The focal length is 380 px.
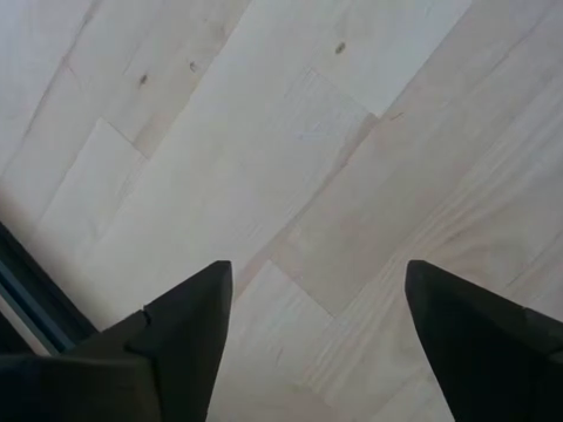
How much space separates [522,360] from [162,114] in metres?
0.211

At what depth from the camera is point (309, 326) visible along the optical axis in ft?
0.657

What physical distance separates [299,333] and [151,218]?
0.110m

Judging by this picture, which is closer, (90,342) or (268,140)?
(90,342)

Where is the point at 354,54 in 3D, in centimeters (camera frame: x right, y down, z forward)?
(3.6, -7.6, 18.5)

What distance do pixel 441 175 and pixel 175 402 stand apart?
15.1 centimetres

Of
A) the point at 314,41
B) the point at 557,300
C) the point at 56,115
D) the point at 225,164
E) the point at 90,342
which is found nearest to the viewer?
the point at 90,342

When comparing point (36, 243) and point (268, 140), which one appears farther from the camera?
point (36, 243)

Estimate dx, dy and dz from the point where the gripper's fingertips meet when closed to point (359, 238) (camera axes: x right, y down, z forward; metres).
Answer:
(0.027, -0.006, 0.080)

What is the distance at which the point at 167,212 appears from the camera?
0.740 ft

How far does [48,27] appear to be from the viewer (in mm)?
247

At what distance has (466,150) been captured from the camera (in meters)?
0.171

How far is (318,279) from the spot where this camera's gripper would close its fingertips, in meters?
0.090

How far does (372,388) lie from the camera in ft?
0.626

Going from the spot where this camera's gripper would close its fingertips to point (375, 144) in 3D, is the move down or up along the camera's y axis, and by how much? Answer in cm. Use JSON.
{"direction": "up", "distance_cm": 5.2}

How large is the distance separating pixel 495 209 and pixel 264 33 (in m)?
0.143

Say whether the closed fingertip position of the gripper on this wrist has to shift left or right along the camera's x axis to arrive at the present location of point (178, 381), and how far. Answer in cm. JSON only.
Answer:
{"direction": "left", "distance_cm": 3.0}

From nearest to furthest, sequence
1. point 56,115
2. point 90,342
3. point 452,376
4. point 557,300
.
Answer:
point 90,342 < point 452,376 < point 557,300 < point 56,115

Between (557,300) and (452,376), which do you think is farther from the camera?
(557,300)

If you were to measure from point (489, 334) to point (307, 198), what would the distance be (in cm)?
13.3

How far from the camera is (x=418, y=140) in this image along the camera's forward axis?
0.177 m

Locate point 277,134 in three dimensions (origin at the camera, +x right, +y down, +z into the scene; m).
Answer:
(-0.002, -0.040, 0.200)

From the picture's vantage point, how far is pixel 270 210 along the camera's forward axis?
204mm

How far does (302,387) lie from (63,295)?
17.0 cm

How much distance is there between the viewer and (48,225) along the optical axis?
0.846 feet

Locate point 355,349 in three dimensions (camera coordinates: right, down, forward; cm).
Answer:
(3.8, 7.1, 19.3)

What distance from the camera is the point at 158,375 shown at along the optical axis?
60 mm
